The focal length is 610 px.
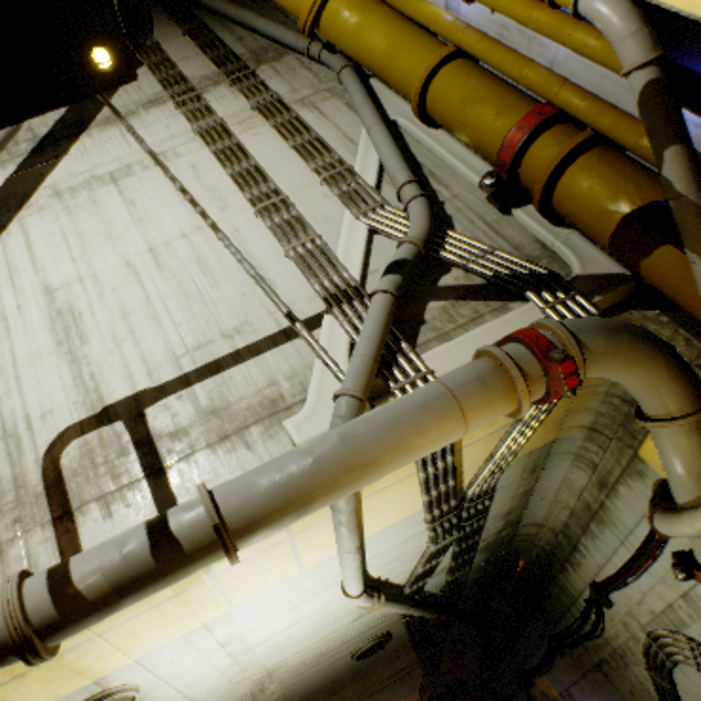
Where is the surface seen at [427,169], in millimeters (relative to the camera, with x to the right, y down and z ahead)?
(880, -2186, 7555)

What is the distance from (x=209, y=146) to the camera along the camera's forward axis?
793cm

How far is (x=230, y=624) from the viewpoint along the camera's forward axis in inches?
274

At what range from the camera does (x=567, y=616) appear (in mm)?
10852

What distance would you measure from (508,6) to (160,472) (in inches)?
216

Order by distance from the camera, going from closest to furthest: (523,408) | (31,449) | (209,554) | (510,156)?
1. (209,554)
2. (523,408)
3. (31,449)
4. (510,156)

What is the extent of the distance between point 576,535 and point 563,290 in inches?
190

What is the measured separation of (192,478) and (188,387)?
978 mm

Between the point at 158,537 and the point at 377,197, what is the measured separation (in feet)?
14.9

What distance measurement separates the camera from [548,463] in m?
8.40

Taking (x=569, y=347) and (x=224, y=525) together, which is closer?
(x=224, y=525)

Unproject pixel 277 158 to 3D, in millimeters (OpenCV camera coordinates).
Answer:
(-993, -2513, 7913)

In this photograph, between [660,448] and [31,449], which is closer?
[31,449]

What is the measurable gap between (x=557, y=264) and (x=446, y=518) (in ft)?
10.5

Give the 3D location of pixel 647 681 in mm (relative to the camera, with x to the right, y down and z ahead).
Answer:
(4218, 4803, 9351)

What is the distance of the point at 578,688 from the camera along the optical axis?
11771 mm

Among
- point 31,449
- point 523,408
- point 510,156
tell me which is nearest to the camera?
point 523,408

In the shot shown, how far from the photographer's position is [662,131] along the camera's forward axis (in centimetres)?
478

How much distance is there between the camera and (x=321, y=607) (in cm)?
813

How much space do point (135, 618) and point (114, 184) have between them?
17.7 ft

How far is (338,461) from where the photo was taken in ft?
14.7

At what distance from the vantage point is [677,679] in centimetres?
860

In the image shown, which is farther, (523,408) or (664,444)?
(664,444)
